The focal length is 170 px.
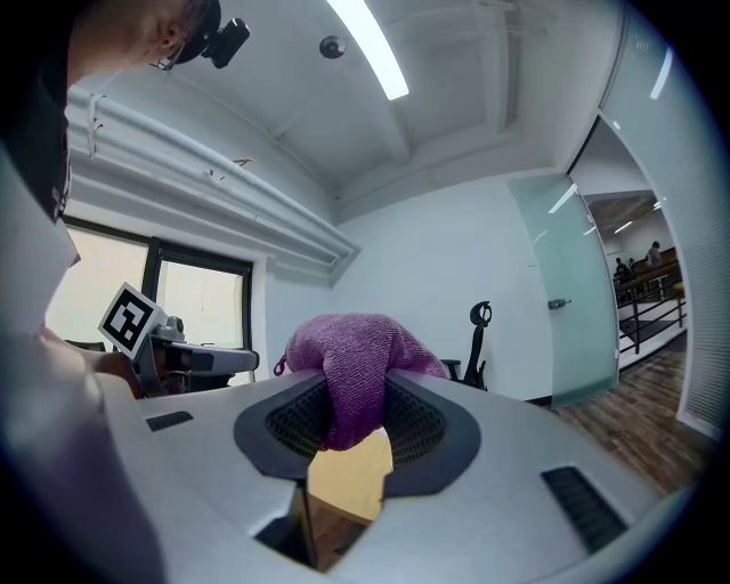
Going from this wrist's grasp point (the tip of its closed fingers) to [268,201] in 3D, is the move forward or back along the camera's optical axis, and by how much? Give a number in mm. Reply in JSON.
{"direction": "forward", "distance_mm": 1033}

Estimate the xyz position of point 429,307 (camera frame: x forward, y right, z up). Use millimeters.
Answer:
(1705, 704, -204)

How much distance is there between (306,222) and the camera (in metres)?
1.496

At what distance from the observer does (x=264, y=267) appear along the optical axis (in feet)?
4.880

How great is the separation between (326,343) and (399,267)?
1.901 m

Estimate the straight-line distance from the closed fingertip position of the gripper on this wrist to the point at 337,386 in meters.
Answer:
0.028

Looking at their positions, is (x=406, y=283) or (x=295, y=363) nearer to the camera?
(x=295, y=363)

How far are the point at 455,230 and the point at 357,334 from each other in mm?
1962

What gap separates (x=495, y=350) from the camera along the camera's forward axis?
132.8cm

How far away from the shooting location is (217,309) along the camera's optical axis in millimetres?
1289

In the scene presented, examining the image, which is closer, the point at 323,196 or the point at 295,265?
the point at 295,265

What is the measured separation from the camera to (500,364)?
4.215ft

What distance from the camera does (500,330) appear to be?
1.337 meters

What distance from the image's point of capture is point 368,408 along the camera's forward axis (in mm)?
85

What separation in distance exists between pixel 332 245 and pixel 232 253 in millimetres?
1088

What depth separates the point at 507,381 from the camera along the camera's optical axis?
1221 millimetres

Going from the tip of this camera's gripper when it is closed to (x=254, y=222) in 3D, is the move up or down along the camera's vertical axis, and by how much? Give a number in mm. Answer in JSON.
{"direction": "up", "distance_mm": 606}

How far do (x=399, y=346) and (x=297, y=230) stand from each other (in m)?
1.686

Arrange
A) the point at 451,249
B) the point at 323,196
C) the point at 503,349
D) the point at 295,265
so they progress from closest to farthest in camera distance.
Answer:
the point at 503,349 < the point at 451,249 < the point at 295,265 < the point at 323,196

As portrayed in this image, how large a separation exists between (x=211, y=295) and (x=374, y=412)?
1.774 m

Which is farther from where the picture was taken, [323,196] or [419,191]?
[323,196]

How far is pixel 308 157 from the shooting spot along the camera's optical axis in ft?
6.670

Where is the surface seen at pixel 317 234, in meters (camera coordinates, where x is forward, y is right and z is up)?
(1.703, -0.448, 0.548)

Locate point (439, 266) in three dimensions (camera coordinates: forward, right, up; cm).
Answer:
(170.1, 81.8, 22.3)

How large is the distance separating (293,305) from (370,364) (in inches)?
72.37

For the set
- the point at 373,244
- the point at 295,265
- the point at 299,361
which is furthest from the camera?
the point at 373,244

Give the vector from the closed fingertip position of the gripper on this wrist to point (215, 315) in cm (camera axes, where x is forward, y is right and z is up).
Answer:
(115.1, -129.5, -19.4)
